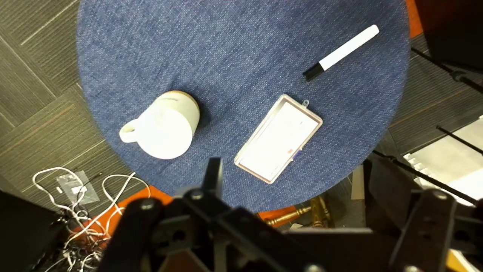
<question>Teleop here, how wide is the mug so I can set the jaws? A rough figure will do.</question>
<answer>Close to 12cm.</answer>
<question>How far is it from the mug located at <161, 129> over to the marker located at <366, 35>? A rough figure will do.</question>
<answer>Around 37cm, point to point.</answer>
